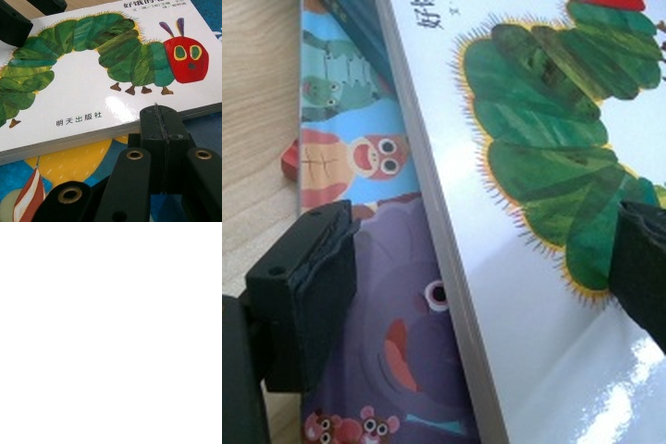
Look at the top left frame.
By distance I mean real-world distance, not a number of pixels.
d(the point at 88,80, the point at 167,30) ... 7.0 centimetres
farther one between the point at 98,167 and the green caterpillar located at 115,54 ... The green caterpillar located at 115,54
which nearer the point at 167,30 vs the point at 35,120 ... The point at 35,120
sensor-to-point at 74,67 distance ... 13.1 centimetres
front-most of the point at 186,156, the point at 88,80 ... The point at 186,156
